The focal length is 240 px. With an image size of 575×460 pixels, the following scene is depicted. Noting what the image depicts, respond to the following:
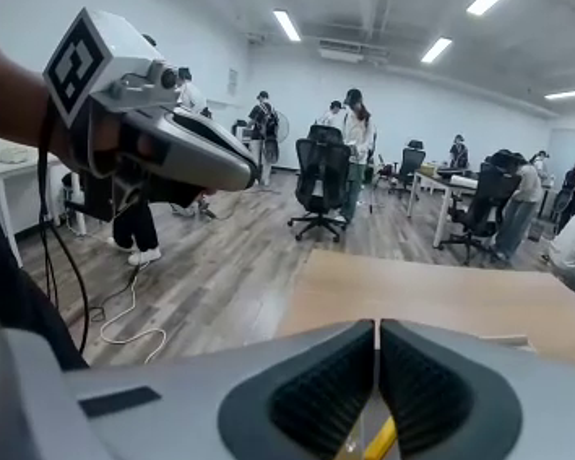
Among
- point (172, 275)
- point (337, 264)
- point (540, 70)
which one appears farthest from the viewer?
point (540, 70)

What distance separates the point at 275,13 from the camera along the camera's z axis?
3084mm

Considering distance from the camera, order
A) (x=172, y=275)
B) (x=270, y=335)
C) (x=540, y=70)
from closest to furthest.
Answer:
(x=270, y=335) → (x=172, y=275) → (x=540, y=70)

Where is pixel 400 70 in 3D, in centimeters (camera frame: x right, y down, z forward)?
(223.1, -347.1, 421.4)

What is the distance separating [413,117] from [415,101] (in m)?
0.375

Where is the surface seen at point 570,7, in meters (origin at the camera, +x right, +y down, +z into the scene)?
(3.527, -3.071, 0.970)

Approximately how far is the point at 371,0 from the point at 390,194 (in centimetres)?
362.8

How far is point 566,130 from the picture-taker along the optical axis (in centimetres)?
286.8

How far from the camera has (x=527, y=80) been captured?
3100mm

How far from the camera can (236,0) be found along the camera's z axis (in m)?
3.521

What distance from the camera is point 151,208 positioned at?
3.120 metres

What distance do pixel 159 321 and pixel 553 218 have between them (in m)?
6.842

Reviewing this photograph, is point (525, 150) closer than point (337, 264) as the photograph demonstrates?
No

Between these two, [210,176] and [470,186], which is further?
[470,186]

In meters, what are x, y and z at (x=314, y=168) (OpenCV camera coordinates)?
(0.238, -0.586, 2.306)

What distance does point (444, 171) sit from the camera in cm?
243.2

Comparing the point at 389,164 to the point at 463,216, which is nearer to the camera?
the point at 463,216

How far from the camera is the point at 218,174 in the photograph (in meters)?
0.191

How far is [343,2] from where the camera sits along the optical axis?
3.103 metres

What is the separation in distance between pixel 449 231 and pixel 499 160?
4.638ft

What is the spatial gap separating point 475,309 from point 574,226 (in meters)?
2.275

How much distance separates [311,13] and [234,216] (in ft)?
13.337

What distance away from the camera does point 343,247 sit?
243.5cm
